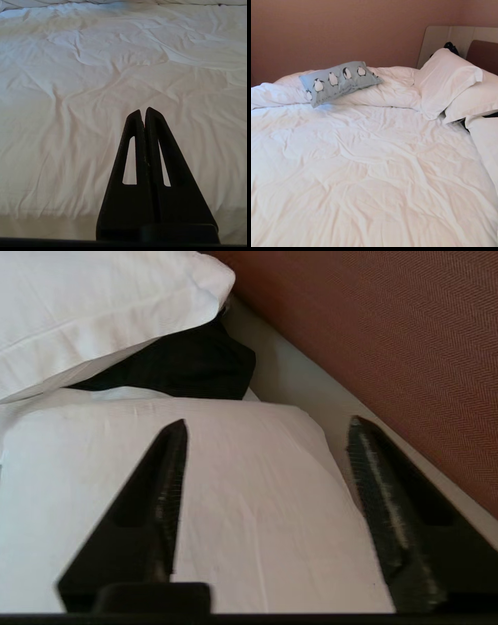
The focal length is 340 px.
depth to the dark cloth at (185, 365) (mm) = 591
the point at (428, 564) observed depth (mm) = 67
3D distance between the point at (425, 360) and the dark cloth at (185, 365) (mm) = 379
far object the point at (196, 517) vs the point at (388, 355) = point at (388, 355)
Euclidean the point at (10, 286)–the point at (317, 306) (mm) = 403
the point at (10, 286) depth value (mm) = 392
which nearer the point at (317, 306) or the point at (425, 360) = point at (425, 360)
